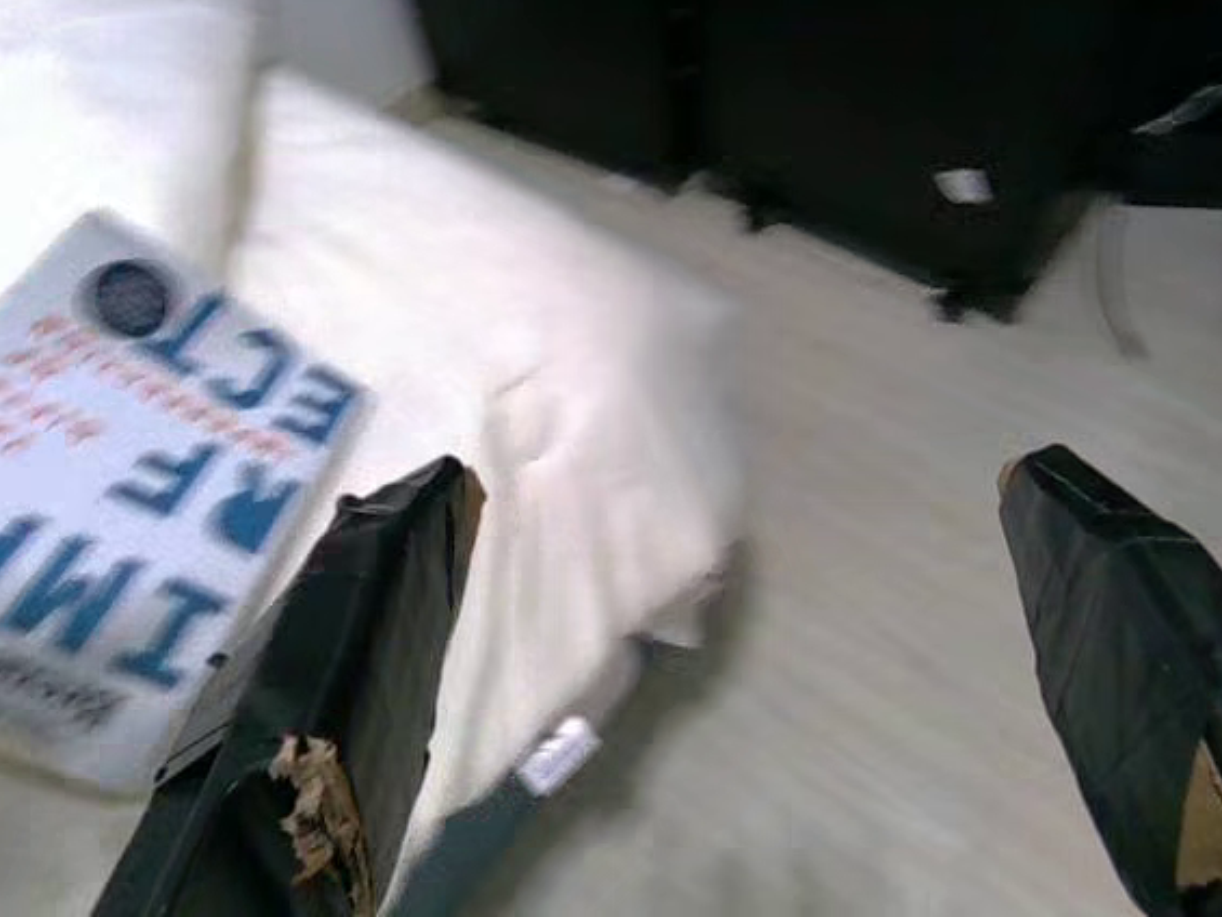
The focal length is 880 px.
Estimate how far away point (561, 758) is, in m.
0.449
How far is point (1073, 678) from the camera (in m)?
0.087
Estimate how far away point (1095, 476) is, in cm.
9.5
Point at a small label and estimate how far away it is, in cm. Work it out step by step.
Location: (563, 753)
Opposite edges: (528, 787), (589, 726)
Apparent size = sqrt((589 - 528)**2 + (787 - 726)**2) = 86 px
Physical size ~ 4.2 cm
Distance = focal length * physical size / apparent size = 880 * 4.2 / 86 = 43.0 cm
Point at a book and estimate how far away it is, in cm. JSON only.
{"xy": [150, 431], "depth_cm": 36.8}
